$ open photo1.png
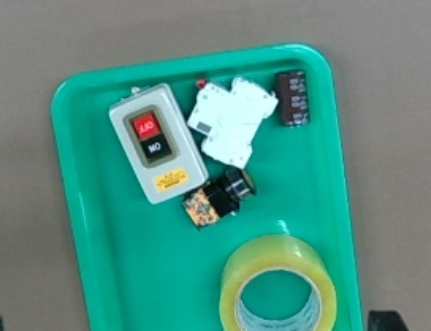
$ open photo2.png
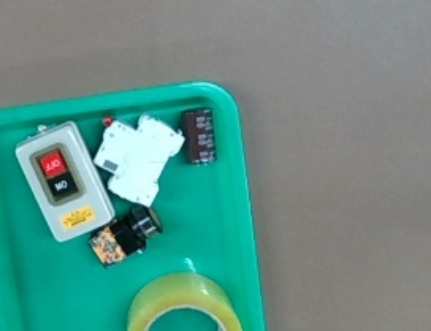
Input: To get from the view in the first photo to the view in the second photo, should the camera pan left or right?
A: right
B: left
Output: A
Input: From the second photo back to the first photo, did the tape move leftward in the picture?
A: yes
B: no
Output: B
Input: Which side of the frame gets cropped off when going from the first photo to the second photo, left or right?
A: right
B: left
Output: B
